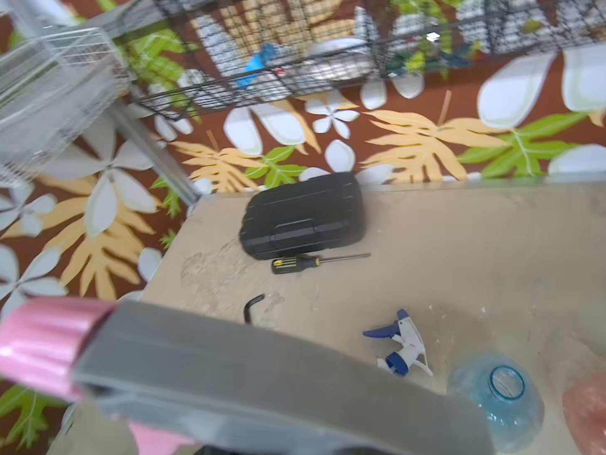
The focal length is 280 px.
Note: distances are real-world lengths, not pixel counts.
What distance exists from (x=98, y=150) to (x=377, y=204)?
2.029 feet

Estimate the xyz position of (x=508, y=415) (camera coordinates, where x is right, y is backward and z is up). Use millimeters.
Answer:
(183, -230, -156)

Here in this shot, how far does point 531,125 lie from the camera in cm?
43.1

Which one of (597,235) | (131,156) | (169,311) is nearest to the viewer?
(169,311)

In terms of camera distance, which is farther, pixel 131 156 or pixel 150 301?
pixel 131 156

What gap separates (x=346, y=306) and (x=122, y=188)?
58.6 centimetres

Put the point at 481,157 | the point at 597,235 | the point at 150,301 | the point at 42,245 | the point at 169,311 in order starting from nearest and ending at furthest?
the point at 169,311 → the point at 597,235 → the point at 481,157 → the point at 42,245 → the point at 150,301

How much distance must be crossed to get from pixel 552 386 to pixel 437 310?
5.86 inches

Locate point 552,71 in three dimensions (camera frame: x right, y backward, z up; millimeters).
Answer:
(353, -369, 205)

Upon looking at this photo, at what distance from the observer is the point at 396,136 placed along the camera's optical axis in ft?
1.723

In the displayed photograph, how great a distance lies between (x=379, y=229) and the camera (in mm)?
530

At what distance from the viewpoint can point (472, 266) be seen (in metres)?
0.424

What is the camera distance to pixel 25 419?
541 mm

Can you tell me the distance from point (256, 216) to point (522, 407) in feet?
1.575

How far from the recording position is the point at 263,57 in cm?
40.0

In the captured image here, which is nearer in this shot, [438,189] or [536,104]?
[536,104]

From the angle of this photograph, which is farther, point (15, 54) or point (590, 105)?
point (15, 54)

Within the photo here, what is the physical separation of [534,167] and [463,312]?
303mm

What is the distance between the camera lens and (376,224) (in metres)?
0.541

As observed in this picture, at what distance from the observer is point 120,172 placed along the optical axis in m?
0.692

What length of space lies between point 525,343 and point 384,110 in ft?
1.302

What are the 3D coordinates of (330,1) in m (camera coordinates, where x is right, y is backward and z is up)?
(0.040, -0.390, 0.291)

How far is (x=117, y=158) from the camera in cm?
68.8
